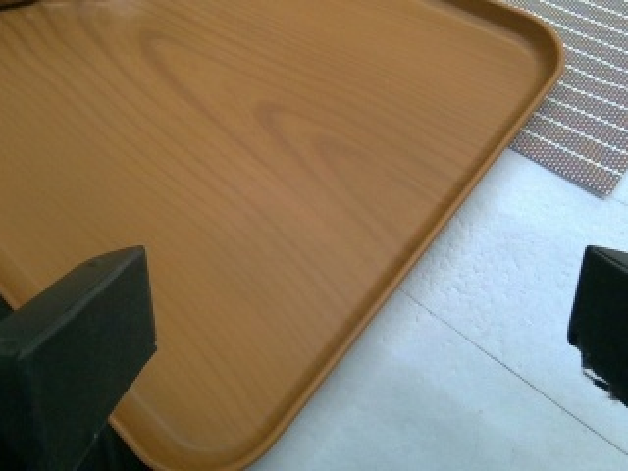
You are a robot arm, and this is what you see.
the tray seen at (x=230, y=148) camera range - 8in
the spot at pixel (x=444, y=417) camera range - 6in
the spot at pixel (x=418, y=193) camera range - 7in
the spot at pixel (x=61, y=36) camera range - 10in
